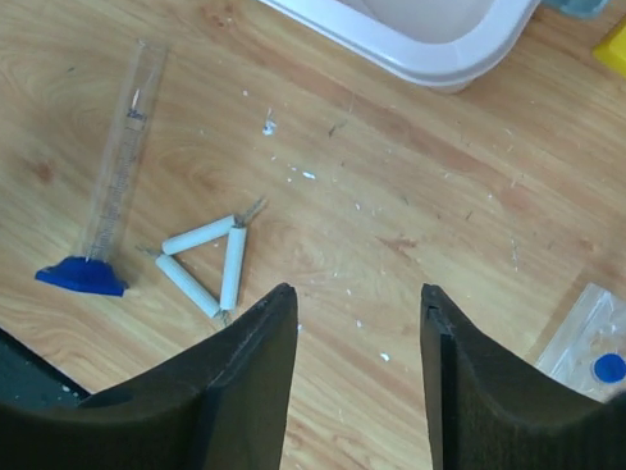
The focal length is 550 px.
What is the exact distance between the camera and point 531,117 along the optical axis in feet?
1.043

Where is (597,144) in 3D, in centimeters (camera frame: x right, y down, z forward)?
(16.8, -5.4, 30.7)

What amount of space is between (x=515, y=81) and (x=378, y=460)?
0.825 feet

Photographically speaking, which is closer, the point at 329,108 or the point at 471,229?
the point at 471,229

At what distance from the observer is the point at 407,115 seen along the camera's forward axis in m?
0.340

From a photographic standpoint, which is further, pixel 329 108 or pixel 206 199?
pixel 206 199

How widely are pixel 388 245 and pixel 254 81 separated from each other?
0.140m

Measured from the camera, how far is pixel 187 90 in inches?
15.12

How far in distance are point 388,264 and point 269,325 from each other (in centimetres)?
24.0

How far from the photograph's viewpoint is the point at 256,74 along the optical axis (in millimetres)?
369

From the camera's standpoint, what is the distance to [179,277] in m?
0.378

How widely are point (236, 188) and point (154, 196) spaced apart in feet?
0.198

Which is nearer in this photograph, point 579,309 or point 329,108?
point 579,309

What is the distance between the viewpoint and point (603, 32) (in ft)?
1.002

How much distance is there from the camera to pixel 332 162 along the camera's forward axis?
35.5 cm

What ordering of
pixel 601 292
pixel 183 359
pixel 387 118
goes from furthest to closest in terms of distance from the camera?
pixel 387 118
pixel 601 292
pixel 183 359

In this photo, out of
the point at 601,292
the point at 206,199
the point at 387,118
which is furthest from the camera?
the point at 206,199

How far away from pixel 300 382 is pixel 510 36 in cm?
25.4

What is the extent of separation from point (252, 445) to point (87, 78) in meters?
0.372

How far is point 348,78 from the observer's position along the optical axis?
351 mm

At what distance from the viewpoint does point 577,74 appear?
310 millimetres

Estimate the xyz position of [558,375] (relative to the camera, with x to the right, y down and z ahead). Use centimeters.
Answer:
(14.6, 8.4, 31.3)

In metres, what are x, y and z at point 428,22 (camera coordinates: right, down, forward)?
(0.071, -0.131, 0.331)
